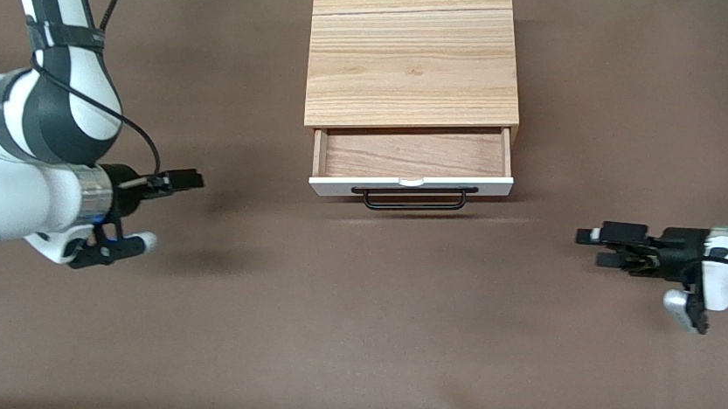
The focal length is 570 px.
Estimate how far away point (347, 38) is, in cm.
96.7
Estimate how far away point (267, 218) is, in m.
1.09
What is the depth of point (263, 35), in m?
1.22
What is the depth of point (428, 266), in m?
1.06
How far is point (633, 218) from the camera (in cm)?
108.6
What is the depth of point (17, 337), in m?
1.02
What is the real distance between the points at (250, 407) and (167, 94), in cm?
64.2
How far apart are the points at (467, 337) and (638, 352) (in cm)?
30.4
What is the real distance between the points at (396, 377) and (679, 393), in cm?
48.9
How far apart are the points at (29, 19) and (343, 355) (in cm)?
69.4
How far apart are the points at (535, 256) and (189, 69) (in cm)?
80.5
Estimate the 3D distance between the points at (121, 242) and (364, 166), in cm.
39.3
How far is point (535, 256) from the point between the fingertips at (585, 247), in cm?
22.2
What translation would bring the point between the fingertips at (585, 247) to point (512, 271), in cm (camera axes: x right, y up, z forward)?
-8.1, -7.1, 20.6
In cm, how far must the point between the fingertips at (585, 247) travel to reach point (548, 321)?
23.7
